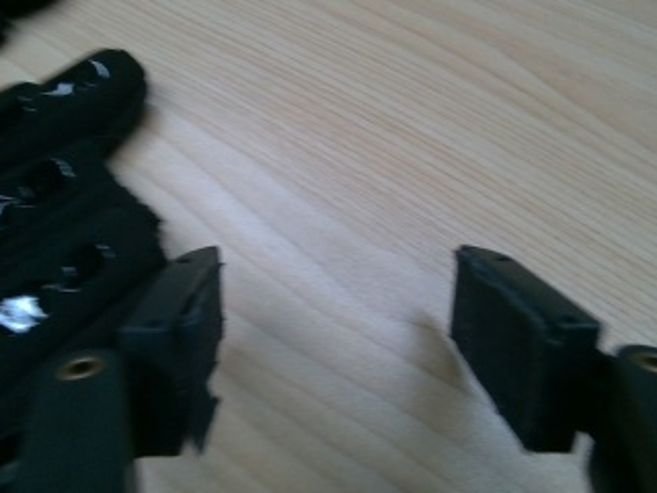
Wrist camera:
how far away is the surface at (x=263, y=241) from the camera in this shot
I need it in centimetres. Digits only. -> 12.5
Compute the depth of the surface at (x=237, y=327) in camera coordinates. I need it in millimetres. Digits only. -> 113
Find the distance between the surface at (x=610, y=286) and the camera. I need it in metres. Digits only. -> 0.124
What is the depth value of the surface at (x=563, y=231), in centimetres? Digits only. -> 13.2
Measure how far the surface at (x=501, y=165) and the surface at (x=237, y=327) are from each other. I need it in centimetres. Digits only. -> 9.5
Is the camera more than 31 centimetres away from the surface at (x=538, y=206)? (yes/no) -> no
